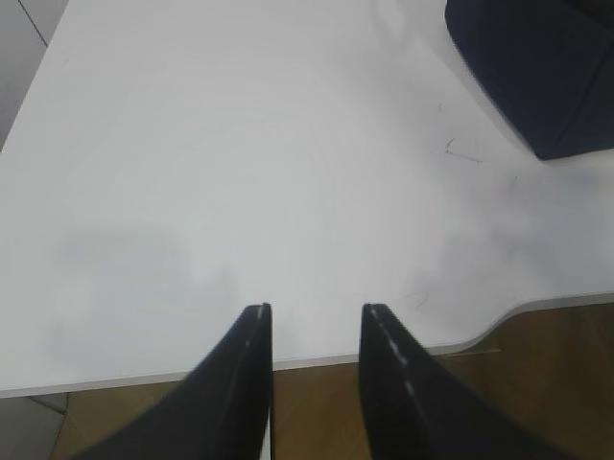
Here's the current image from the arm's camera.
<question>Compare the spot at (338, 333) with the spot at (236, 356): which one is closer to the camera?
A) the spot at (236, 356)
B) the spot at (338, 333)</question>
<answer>A</answer>
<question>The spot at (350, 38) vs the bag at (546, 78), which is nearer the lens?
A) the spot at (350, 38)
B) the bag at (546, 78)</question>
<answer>B</answer>
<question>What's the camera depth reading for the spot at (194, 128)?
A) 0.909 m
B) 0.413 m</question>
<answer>B</answer>
